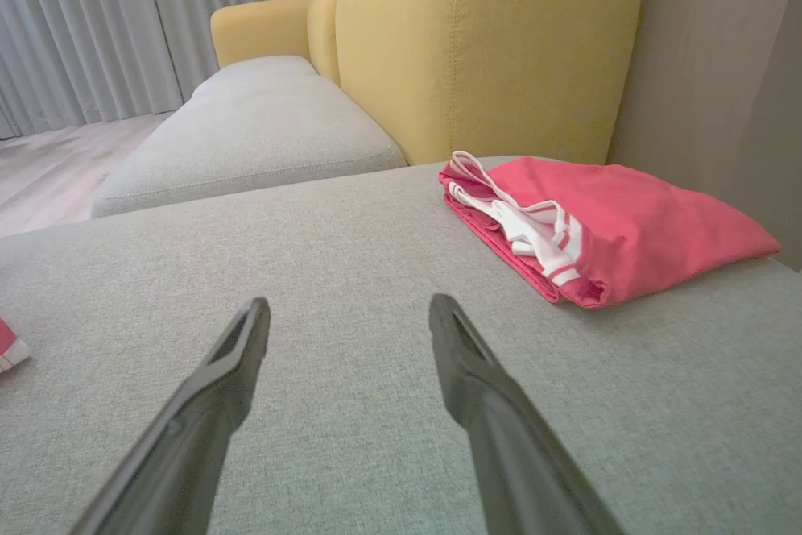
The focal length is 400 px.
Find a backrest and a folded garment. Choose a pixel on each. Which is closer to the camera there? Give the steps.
Backrest: at (488, 43), depth ~ 54.0 cm
Folded garment: at (633, 221), depth ~ 25.2 cm
Depths: 25.2 < 54.0
Closer to the camera: folded garment
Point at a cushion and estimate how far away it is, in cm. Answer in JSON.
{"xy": [344, 221], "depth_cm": 35.1}
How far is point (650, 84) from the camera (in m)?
0.576
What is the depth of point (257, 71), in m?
1.811
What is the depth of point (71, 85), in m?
3.347
